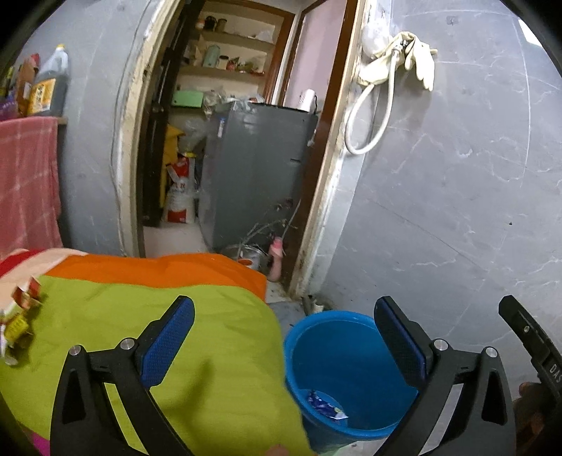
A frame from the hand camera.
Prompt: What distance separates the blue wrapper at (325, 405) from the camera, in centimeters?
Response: Its depth is about 41 centimeters.

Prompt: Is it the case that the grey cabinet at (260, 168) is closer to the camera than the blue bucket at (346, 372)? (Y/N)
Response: N

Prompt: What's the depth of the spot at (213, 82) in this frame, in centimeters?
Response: Estimated at 144 centimeters.

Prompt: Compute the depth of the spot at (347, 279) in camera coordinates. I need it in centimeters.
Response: 87 centimeters, roughly.

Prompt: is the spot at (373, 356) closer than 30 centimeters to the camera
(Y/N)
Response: N

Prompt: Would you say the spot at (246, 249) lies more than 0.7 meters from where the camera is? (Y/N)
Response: Y

